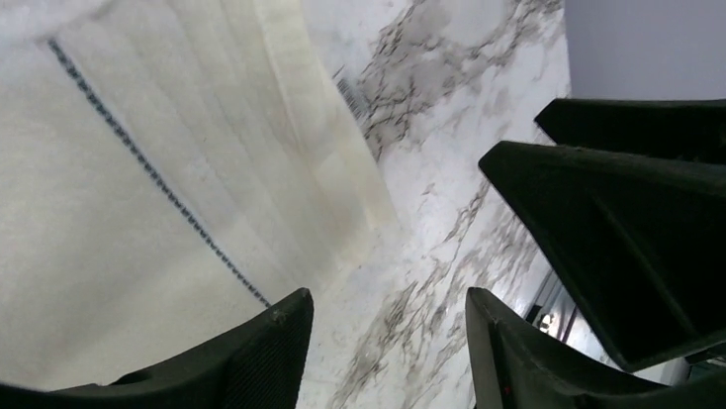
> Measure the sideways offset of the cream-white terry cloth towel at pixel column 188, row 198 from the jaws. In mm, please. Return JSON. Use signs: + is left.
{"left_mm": 82}
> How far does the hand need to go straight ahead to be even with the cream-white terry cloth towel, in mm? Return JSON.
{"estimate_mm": 44}
